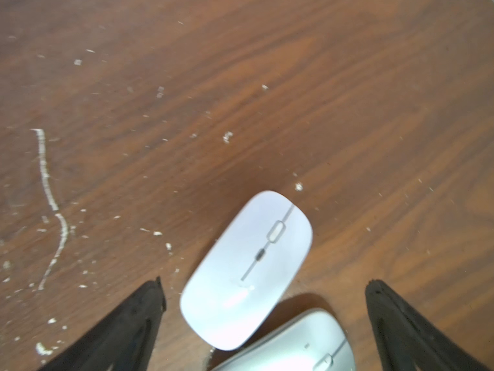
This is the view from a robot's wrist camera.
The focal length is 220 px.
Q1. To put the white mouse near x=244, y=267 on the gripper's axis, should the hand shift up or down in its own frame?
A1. Down

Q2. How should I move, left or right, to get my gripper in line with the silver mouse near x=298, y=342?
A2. Right

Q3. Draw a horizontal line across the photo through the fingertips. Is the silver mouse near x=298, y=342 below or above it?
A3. Below

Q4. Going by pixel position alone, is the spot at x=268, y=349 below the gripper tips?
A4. Yes

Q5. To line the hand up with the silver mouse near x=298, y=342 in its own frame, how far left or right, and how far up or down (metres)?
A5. Right: 0.026m, then down: 0.076m

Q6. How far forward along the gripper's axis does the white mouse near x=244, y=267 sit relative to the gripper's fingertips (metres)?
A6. 0.047m

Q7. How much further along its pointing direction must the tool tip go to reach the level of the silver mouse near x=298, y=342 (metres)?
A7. 0.023m

